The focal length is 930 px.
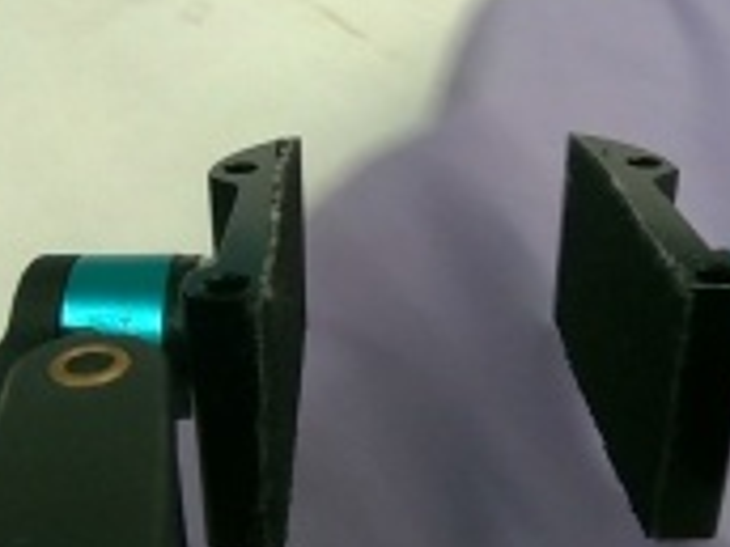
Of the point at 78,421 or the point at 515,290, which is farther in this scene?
the point at 515,290

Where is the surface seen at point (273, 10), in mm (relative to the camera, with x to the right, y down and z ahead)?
(-20, -58, 202)

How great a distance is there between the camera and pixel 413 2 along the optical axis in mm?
199

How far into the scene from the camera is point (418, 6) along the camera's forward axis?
198 millimetres

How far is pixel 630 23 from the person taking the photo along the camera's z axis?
187mm

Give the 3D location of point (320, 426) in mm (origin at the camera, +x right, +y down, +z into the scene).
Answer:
(-7, 24, 145)

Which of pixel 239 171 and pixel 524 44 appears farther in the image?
pixel 524 44

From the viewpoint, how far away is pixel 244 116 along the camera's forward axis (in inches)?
7.24

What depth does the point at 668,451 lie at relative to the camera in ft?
0.286

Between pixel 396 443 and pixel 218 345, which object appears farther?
pixel 396 443

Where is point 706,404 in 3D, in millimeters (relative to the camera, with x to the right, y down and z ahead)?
(31, 12, 85)

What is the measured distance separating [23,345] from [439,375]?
76 millimetres

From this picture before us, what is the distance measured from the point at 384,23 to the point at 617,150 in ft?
0.317

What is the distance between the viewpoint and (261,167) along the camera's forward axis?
109mm

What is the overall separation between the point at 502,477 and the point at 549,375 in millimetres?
19

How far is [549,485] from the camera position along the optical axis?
0.136 m

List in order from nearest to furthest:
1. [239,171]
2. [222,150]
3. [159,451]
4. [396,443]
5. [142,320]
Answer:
1. [159,451]
2. [142,320]
3. [239,171]
4. [396,443]
5. [222,150]

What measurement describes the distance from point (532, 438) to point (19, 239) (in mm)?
100

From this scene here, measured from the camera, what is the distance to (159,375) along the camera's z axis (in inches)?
2.94

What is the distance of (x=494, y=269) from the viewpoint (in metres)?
0.158

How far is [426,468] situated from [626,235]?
0.189 ft

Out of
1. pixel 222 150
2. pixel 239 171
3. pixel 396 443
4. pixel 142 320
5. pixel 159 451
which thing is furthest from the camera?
pixel 222 150

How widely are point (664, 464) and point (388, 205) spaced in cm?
8.9
